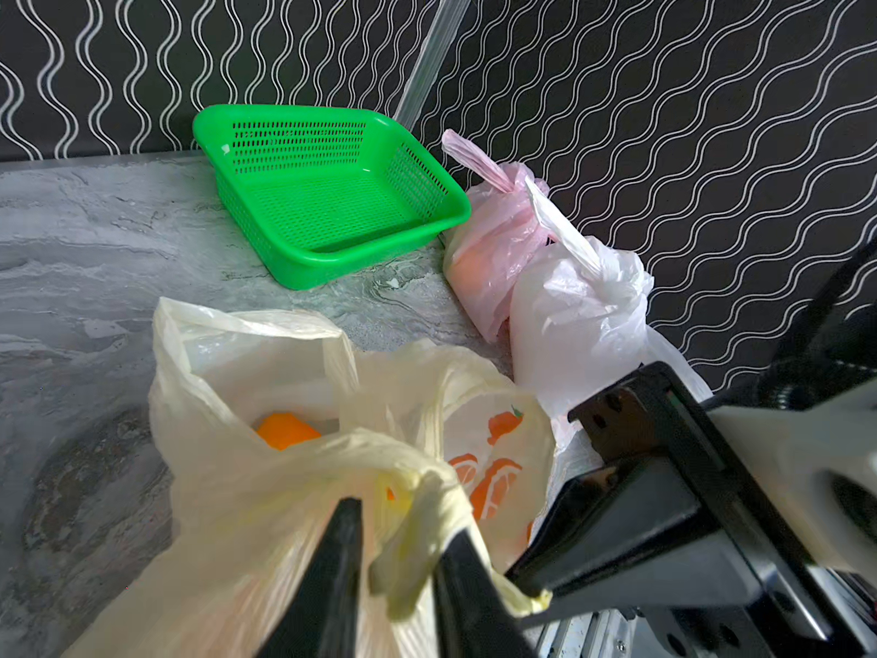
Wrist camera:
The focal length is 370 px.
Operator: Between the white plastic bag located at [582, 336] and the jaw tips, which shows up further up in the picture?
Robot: the white plastic bag located at [582, 336]
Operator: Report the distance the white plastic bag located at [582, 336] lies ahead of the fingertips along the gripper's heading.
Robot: approximately 318 millimetres
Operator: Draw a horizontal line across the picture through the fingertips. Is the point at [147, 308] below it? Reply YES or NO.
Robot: NO
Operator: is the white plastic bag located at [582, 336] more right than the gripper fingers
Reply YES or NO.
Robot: YES
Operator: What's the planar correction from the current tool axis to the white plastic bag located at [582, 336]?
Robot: right 218 millimetres, then down 137 millimetres
